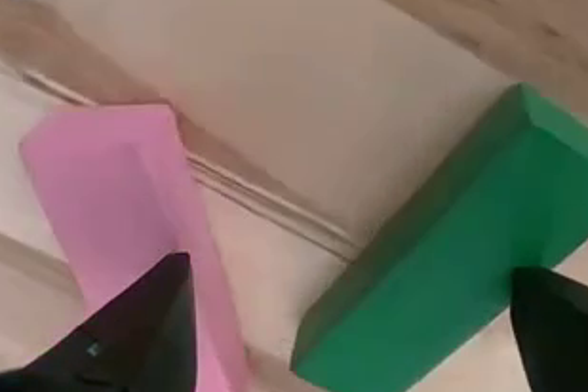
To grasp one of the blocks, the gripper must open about 1.0 in.
